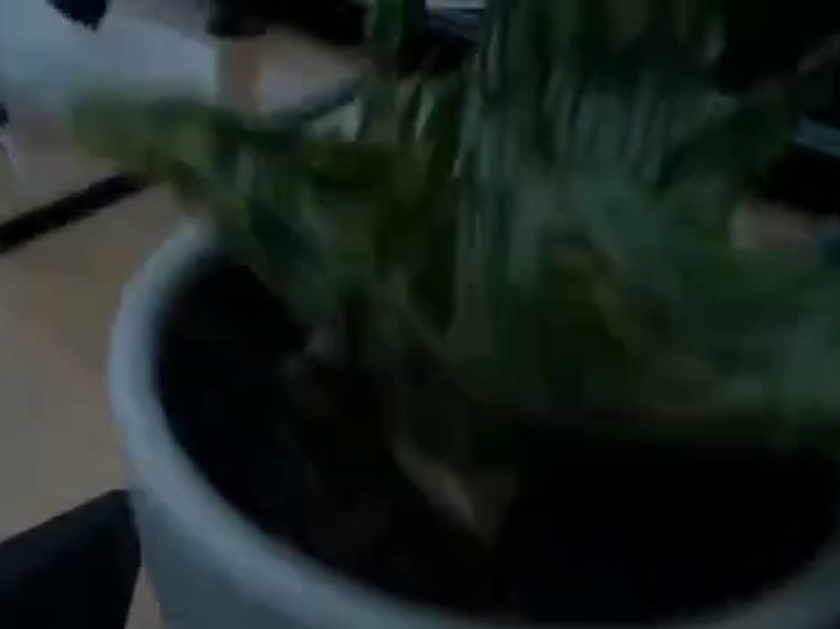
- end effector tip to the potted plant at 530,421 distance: 4.6cm.
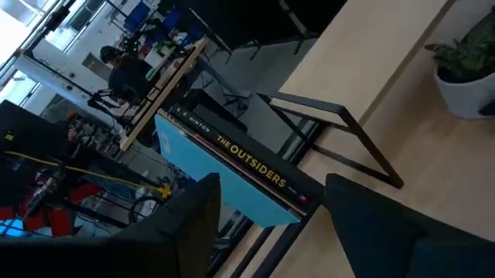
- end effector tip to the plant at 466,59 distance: 35.7cm.
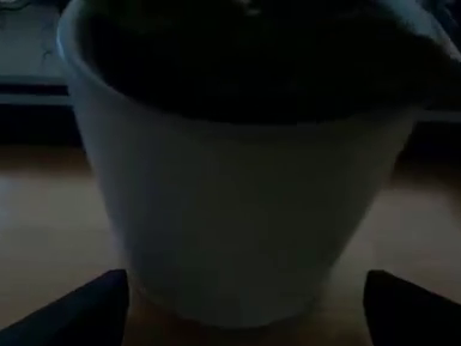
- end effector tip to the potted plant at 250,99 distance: 5.3cm.
